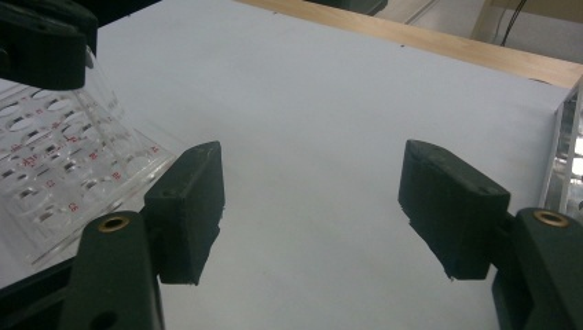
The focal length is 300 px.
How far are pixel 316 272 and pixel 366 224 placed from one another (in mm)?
49

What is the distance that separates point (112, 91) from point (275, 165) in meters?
0.221

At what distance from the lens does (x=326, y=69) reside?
342 millimetres

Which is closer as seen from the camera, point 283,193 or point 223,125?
point 283,193

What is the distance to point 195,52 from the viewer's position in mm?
381

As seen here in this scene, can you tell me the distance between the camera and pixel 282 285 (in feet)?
0.607

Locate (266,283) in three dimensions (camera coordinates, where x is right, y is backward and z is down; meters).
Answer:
(-0.016, -0.186, 0.074)

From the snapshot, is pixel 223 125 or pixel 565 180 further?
pixel 223 125

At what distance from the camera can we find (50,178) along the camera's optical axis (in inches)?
6.33

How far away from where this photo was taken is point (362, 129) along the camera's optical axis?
27.3 cm

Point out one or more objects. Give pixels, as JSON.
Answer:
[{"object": "clear rack", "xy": [61, 157]}]

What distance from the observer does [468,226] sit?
72 mm

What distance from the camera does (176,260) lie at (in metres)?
0.068

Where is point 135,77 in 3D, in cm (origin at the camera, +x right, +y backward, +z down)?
(-18.3, -34.9, -10.2)

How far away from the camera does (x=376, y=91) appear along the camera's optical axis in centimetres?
31.0

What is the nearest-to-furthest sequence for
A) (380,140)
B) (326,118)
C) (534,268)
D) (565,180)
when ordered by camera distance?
(534,268), (565,180), (380,140), (326,118)

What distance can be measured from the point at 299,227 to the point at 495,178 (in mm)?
158

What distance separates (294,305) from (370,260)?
0.056m
